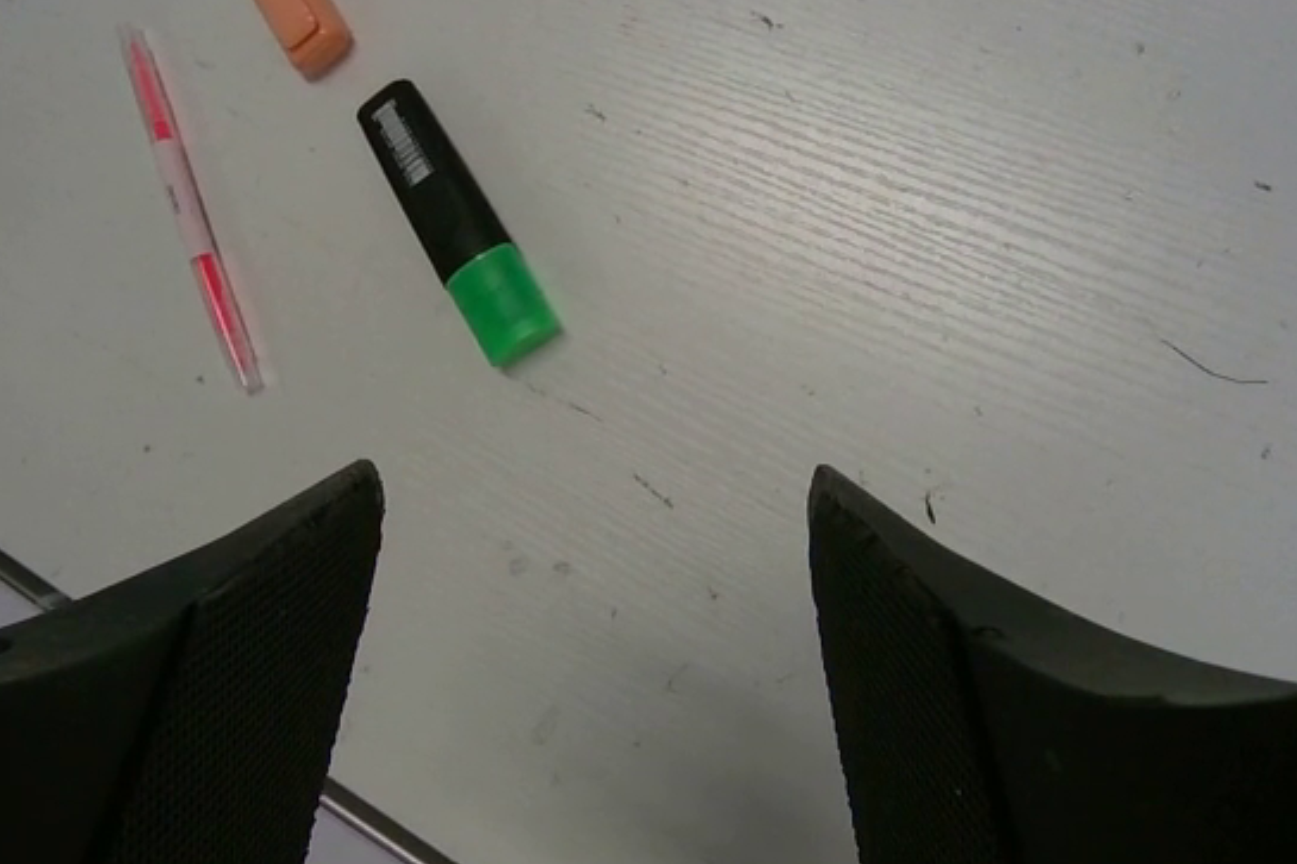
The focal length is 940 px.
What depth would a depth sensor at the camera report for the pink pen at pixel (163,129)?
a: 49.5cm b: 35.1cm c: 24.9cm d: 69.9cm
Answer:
b
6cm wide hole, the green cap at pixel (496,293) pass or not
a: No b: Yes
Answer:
b
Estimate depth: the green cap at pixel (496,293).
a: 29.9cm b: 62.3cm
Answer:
a
